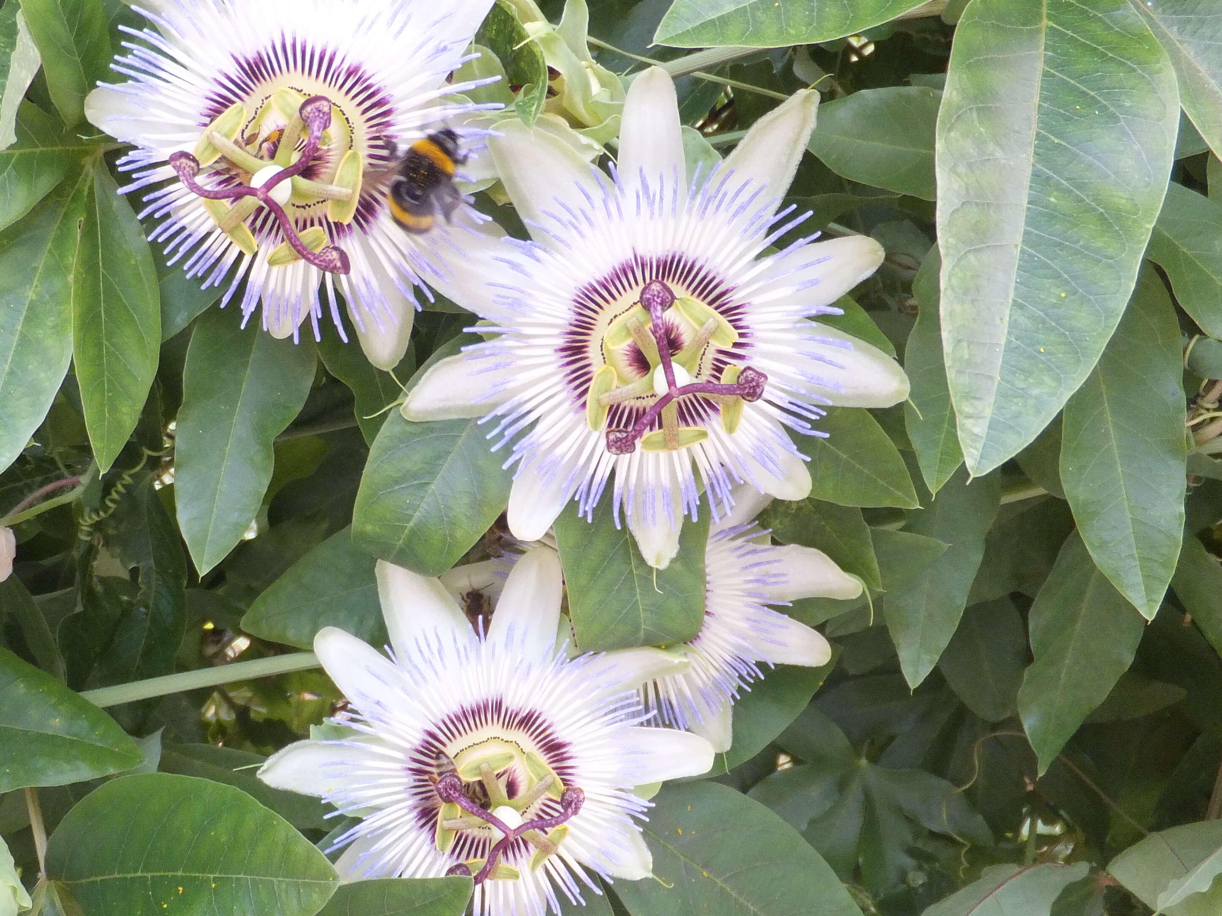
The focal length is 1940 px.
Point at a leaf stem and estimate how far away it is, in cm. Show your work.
Pixel: (200, 678)
Edges: (82, 697), (317, 657)
Apparent size = √((317 - 82)² + (697 - 657)²) = 238 px
Actual size ≈ 4.6 cm
Distance from the camera = focal length × actual size / apparent size = 1940 × 4.6 / 238 = 37.5 cm
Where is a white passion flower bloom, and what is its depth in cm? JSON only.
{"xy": [297, 101], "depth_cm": 32.2}
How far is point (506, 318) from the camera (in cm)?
32.7
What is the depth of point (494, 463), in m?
0.338
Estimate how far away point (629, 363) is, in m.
0.333
